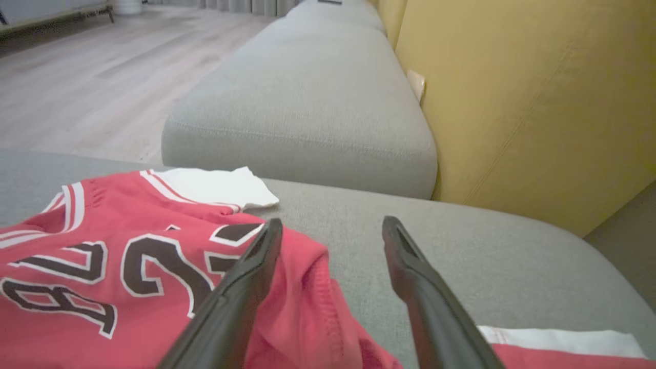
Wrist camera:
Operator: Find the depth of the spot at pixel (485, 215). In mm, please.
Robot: 335 mm
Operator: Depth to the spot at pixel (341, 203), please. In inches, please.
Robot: 12.0 in
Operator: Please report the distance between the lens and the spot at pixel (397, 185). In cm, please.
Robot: 49.9 cm
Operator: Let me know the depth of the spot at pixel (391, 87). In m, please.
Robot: 0.639 m
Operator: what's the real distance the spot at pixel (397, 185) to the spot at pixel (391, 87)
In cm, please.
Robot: 29.6 cm
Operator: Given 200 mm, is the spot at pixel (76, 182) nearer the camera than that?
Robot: no
